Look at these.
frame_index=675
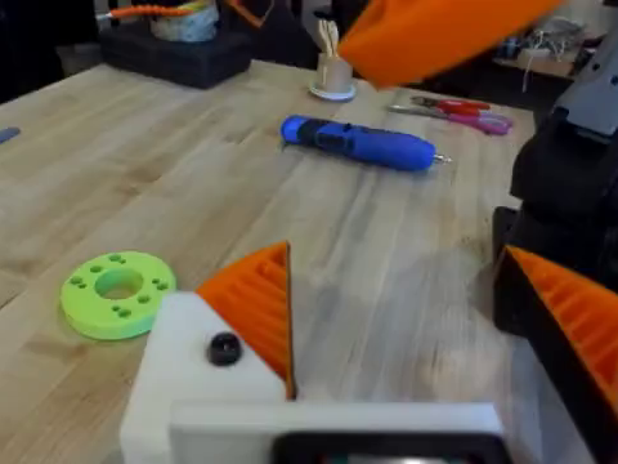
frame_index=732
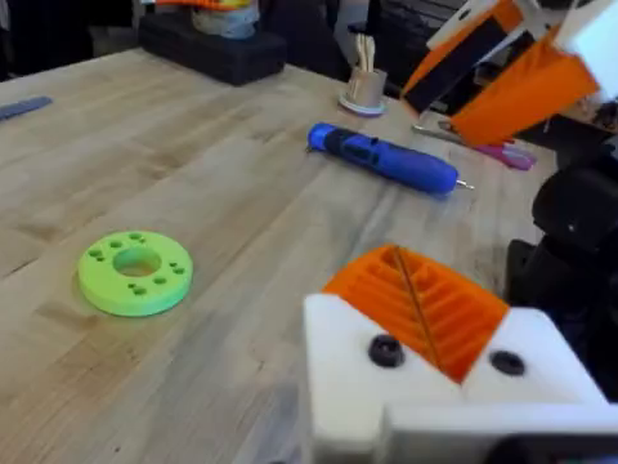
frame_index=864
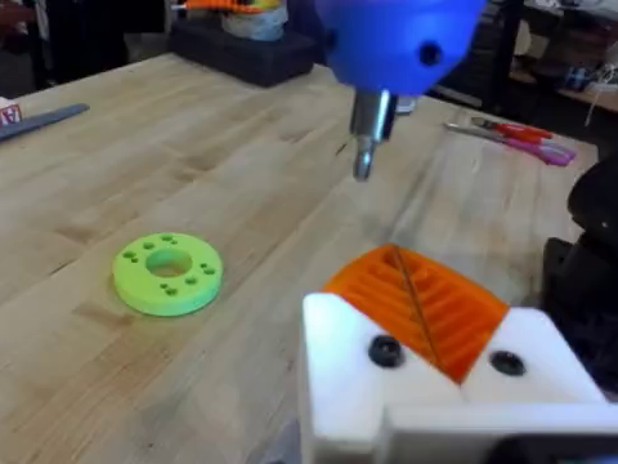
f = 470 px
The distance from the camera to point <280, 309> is 39 cm.
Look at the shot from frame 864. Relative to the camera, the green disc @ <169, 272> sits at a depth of 40 cm.
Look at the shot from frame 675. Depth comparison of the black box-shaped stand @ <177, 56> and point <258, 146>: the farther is the black box-shaped stand @ <177, 56>.
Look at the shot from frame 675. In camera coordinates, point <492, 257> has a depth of 49 cm.
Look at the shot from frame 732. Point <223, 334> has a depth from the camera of 36 cm.
